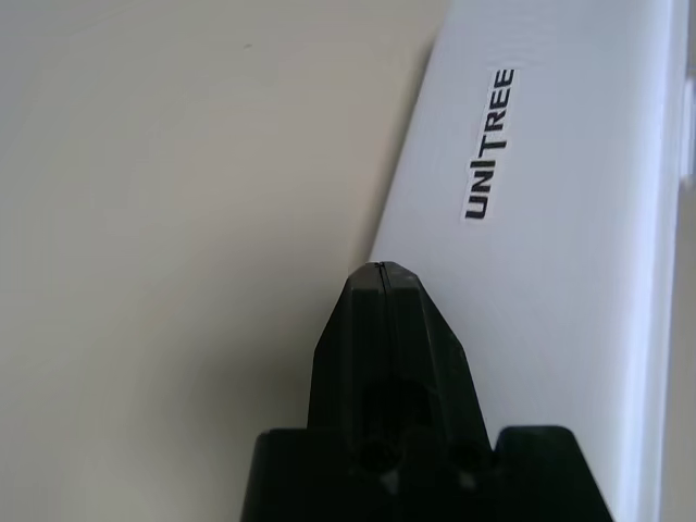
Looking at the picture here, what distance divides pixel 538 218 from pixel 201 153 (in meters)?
0.134

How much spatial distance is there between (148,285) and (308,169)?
0.246 feet

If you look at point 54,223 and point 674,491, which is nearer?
point 674,491

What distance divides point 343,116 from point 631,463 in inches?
6.00

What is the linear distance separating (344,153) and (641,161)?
105 mm

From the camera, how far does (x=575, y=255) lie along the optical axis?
0.096 meters

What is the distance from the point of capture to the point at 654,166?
0.317 feet

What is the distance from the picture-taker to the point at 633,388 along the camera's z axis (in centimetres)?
8.3

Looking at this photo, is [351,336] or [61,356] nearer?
[351,336]

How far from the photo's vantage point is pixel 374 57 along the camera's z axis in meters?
0.193

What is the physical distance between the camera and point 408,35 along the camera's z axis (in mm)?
197

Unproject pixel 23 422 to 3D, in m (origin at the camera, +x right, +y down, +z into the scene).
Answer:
(-0.109, 0.053, 0.142)

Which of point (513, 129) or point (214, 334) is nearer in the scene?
point (513, 129)

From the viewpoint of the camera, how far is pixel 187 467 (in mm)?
135

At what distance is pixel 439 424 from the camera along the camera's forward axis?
6.5 centimetres

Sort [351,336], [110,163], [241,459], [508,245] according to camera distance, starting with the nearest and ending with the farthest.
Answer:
1. [351,336]
2. [508,245]
3. [241,459]
4. [110,163]

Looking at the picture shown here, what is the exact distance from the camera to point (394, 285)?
9.3 cm

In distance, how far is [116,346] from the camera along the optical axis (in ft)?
0.490

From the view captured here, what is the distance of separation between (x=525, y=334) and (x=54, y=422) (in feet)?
0.490

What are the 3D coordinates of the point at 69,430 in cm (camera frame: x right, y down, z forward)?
(-9.3, 5.5, 14.0)

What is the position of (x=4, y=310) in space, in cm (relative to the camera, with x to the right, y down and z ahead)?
(-12.6, 1.7, 15.5)

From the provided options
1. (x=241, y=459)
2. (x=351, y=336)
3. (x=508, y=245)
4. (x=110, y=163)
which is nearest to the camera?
(x=351, y=336)
